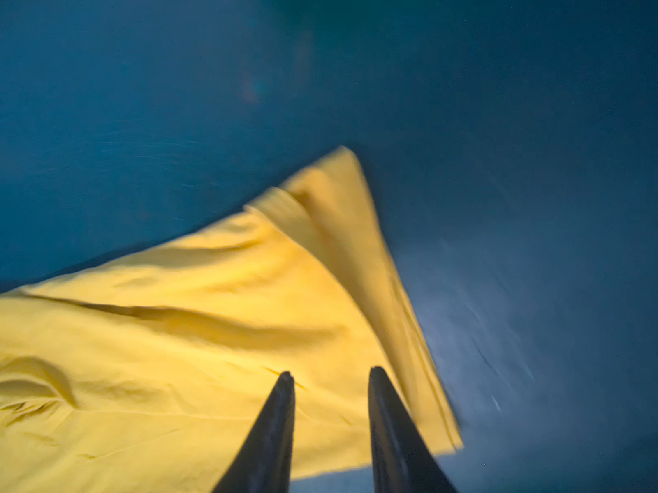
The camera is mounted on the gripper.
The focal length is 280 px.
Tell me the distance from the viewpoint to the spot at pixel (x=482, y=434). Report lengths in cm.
19.0 centimetres.

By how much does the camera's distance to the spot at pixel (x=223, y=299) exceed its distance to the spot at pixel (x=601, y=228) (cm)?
5.1 centimetres.

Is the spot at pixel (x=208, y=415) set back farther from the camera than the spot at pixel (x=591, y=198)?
Yes.

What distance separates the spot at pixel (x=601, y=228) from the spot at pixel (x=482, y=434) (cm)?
14.1 centimetres.

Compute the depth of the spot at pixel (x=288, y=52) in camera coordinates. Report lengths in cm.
19.3 centimetres.

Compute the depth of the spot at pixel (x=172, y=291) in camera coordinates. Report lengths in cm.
22.5 centimetres.

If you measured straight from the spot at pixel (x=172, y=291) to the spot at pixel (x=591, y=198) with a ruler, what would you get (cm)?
29.5 centimetres.

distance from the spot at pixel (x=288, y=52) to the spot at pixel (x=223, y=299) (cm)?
17.9 centimetres.

